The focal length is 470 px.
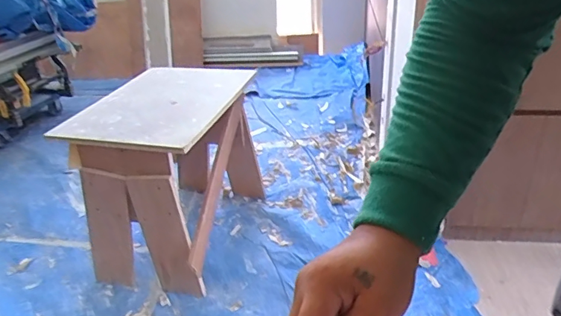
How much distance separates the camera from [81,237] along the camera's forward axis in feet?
5.573

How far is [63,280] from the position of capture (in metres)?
1.513

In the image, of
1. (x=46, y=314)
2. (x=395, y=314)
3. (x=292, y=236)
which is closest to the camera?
(x=395, y=314)

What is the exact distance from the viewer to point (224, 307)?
1.373m

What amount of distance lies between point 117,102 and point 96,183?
262 mm

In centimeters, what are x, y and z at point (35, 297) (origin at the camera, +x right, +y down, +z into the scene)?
(-75.8, 43.1, 145.4)

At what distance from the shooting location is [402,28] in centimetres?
165.6

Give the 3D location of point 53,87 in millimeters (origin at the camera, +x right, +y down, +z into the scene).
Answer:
(-1229, -385, 2554)

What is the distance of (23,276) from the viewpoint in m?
1.541

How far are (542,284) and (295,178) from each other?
945 millimetres

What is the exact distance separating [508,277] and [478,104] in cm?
131.3

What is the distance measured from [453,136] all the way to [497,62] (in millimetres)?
72

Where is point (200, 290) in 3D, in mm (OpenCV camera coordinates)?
(-236, 392, 1392)

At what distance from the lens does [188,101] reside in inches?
54.85

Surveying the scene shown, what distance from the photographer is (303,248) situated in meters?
1.544

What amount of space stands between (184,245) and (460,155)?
3.486ft

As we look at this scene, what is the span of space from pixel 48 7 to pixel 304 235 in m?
1.631

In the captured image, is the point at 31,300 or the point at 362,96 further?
the point at 362,96

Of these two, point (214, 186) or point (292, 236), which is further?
point (292, 236)

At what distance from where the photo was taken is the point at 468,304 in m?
1.307

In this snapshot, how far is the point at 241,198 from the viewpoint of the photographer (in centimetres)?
183.2

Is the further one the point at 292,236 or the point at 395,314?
the point at 292,236

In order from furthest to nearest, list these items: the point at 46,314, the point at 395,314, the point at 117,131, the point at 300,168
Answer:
the point at 300,168
the point at 46,314
the point at 117,131
the point at 395,314
